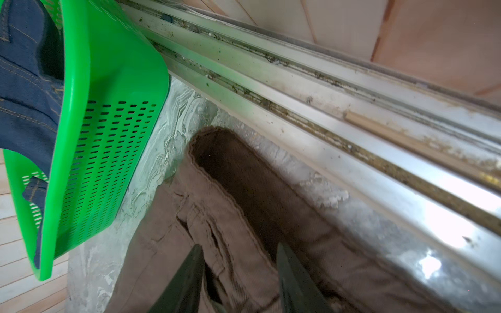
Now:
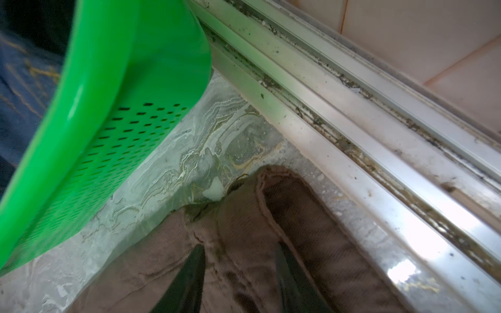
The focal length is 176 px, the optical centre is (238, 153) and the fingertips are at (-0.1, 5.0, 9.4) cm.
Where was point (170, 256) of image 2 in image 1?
[168, 221]
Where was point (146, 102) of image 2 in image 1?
[120, 100]
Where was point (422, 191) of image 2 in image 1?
[321, 120]
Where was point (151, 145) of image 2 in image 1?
[140, 137]
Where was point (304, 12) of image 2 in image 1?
[230, 18]
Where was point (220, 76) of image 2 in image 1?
[176, 78]
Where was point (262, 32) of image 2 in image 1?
[209, 41]
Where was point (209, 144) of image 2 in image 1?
[178, 127]
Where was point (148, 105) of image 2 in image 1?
[122, 103]
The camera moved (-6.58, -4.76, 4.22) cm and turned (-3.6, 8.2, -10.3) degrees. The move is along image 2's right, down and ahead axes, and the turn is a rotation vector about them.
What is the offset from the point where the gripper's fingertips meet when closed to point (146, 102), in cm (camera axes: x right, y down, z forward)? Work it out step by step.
In image 1: (120, 100)
Lens distortion: small
With the camera's turn undone = (120, 100) rotated by (3.6, -8.2, 10.3) degrees = (90, 55)
Parallax in x = 90 − 146 = -56 px
Pixels from centre = 90 − 238 = -148 px
Depth = (focal length × move right − pixels from centre × move ahead) ÷ parallax = (176 × (-6.58) − (-148) × 4.22) ÷ (-56) = (-1158.08 − (-624.56)) ÷ (-56) = -533.52 ÷ (-56) = 9.5 cm
Right of the camera ≈ -5.0 cm
Down from the camera ≈ -2.6 cm
From the fingertips = (right, down, depth) − fingertips = (-5.0, -2.6, 9.5) − (-0.1, 5.0, 9.4) = (-4.9, -7.6, 0.1) cm
Between the fingers? no
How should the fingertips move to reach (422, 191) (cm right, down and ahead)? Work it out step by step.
In image 1: (321, 120)
Lens distortion: small
With the camera's turn undone = (321, 120) rotated by (3.6, -8.2, 10.3) degrees = (298, 123)
Parallax in x = 298 − 422 = -124 px
Pixels from centre = 298 − 238 = 60 px
Depth = (focal length × move right − pixels from centre × move ahead) ÷ parallax = (176 × (-6.58) − 60 × 4.22) ÷ (-124) = (-1158.08 − 253.2) ÷ (-124) = -1411.28 ÷ (-124) = 11.4 cm
Right of the camera ≈ 12.0 cm
Down from the camera ≈ 2.3 cm
From the fingertips = (right, down, depth) − fingertips = (12.0, 2.3, 11.4) − (-0.1, 5.0, 9.4) = (12.1, -2.7, 2.0) cm
Between the fingers? no
